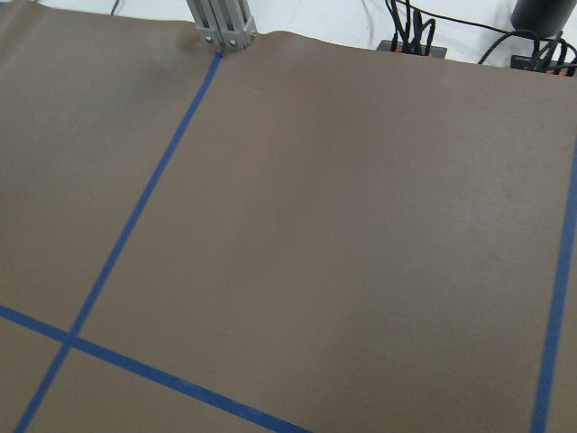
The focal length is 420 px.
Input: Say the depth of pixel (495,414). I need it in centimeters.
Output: 31 centimeters
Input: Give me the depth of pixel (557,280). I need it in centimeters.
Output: 34 centimeters
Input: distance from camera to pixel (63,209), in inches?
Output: 18 inches
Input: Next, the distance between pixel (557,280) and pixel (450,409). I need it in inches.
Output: 5 inches
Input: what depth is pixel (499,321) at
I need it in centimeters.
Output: 34 centimeters
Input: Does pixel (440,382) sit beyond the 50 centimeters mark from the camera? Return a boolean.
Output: False
